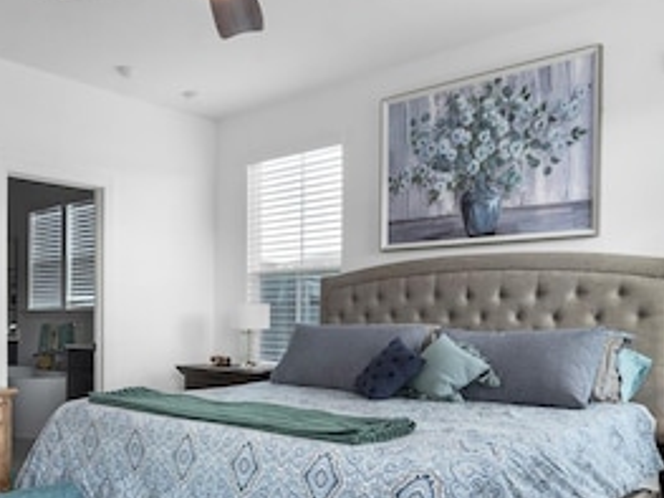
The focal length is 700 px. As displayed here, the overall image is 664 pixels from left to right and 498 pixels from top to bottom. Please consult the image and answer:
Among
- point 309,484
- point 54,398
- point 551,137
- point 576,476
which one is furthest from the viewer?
point 54,398

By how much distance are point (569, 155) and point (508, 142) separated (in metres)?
0.35

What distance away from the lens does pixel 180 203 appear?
551 cm

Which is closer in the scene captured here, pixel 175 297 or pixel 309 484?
pixel 309 484

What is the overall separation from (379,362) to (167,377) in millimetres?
2400

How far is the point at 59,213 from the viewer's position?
7053mm

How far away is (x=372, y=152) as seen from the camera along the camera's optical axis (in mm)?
4898

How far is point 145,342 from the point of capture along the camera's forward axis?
16.8 ft

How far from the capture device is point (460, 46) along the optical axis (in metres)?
4.54

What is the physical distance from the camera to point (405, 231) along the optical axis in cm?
466

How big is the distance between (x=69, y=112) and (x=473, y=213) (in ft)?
9.07

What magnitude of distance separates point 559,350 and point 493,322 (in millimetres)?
738

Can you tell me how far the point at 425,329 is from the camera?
12.6 feet

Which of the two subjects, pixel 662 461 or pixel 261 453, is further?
pixel 662 461

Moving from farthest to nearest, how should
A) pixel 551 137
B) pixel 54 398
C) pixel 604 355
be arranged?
pixel 54 398
pixel 551 137
pixel 604 355

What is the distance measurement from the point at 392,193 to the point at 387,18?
1130 millimetres

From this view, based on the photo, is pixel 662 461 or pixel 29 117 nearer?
pixel 662 461

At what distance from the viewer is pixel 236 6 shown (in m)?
2.83

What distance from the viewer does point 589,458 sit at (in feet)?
8.68

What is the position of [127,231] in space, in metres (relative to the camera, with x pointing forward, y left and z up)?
(5.06, 1.55, 0.12)

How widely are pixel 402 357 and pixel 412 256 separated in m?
1.28

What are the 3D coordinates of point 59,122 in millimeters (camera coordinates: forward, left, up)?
(4648, 1888, 857)

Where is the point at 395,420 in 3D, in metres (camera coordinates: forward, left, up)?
(2.47, -0.21, -0.62)
